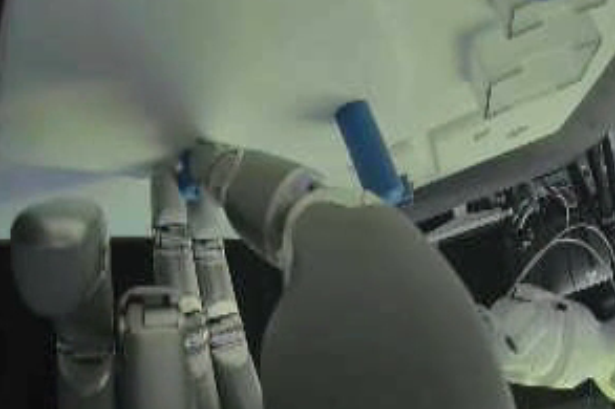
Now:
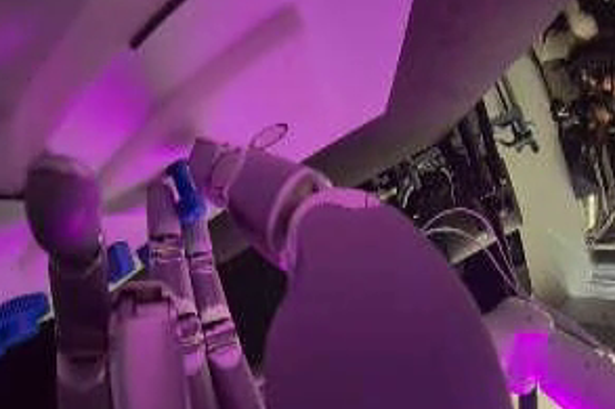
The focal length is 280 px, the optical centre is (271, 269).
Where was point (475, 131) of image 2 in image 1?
[600, 161]
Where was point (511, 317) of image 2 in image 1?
out of view
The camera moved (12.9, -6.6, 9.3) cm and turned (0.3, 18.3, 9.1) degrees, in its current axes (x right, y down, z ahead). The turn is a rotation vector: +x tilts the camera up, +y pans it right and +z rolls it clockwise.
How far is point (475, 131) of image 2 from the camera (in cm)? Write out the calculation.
Match in image 1: (600, 161)
Lens distortion: too large to triangulate
Estimated depth ~ 44.8 cm
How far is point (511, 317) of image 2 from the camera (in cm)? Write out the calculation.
Match in image 1: out of view, so can't triangulate
Estimated depth ~ 35.1 cm
